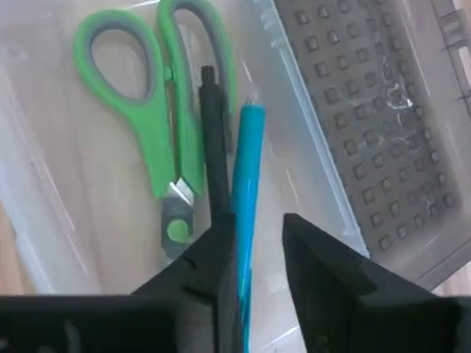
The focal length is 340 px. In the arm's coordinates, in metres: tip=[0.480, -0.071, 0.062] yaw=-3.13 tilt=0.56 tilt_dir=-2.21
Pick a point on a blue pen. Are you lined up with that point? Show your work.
Blue pen: pixel (246, 187)
Where the gripper would land: (205, 215)
Offset right in the picture ≈ 0.018 m
Offset up in the picture ≈ 0.014 m
Picture right, in the arm's axes = (cos(yaw), sin(yaw)) = (cos(-3.13), sin(-3.13)) = (-1.000, -0.012)
Picture up, in the arm's axes = (-sin(yaw), cos(yaw)) = (0.012, -1.000)
Move = offset right × picture right + offset up × picture up = 0.018 × (-1.000, -0.012) + 0.014 × (0.012, -1.000) = (-0.018, -0.014) m
Goal = tip + move = (0.480, -0.071) + (-0.018, -0.014) = (0.462, -0.085) m
Length of the move = √((-0.018)² + (-0.014)²) = 0.023 m
Lined up (within 0.02 m)? 0.023 ≥ 0.02, so no
